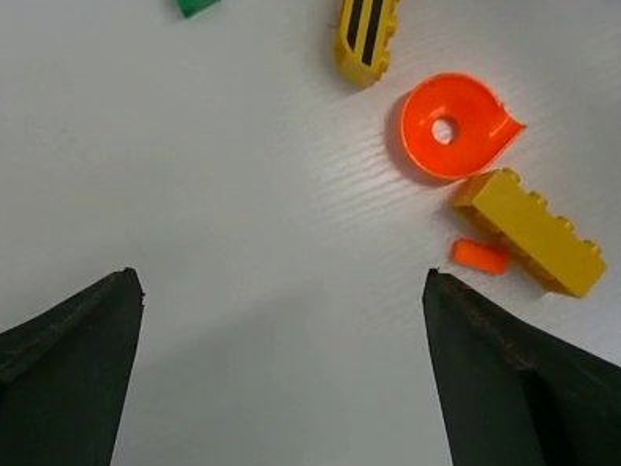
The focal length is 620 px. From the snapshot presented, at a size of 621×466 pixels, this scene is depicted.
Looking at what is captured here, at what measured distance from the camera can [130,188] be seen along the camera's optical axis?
280 mm

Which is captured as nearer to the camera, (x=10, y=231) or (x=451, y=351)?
(x=451, y=351)

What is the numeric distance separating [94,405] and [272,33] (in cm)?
20.8

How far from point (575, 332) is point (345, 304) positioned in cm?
11.0

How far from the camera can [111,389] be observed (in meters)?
0.131

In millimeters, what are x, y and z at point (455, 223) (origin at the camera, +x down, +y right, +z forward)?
(-5, 68, 289)

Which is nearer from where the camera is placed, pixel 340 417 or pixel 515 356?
pixel 515 356

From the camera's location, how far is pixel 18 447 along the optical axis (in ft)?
0.291

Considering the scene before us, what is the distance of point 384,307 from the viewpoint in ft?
0.942

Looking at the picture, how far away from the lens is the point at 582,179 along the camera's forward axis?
0.960ft

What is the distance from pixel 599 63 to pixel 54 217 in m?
0.265

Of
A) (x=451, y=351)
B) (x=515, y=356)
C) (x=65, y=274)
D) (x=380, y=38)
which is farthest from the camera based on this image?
(x=65, y=274)

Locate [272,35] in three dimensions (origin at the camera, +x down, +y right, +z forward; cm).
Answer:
(-9.2, -1.8, 28.3)

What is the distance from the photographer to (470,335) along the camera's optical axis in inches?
4.35

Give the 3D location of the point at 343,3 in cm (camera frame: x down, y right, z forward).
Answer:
(-9.8, 1.4, 26.2)

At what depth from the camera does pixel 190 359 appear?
0.925ft

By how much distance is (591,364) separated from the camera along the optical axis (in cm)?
9.0

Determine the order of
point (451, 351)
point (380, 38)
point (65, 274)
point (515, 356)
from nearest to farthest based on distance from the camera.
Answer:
point (515, 356)
point (451, 351)
point (380, 38)
point (65, 274)

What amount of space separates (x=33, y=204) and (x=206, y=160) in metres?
0.080

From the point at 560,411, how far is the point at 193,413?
0.233 metres

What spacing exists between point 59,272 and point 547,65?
24.6cm

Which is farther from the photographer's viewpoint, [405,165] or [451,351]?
[405,165]

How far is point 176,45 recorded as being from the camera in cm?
28.1
